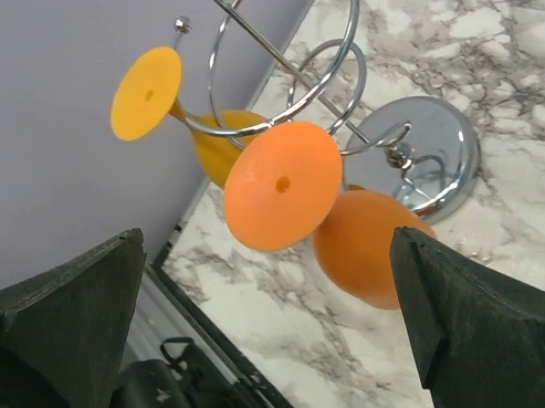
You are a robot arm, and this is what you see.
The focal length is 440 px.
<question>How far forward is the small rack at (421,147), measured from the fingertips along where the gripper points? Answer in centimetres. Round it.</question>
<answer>about 23 centimetres</answer>
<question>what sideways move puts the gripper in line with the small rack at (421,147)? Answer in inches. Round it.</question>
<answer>6 inches to the right</answer>
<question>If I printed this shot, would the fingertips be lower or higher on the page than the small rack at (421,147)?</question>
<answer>lower</answer>
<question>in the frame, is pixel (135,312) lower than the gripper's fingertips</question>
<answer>yes</answer>
